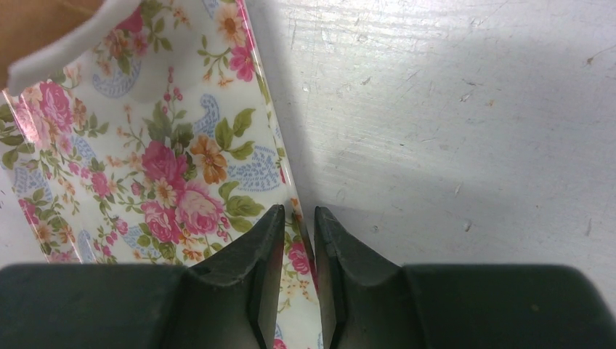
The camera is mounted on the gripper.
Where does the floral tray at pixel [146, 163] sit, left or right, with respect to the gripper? left
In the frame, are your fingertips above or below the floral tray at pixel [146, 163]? below
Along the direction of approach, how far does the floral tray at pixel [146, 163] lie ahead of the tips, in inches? 1.6
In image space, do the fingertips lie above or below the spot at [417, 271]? above
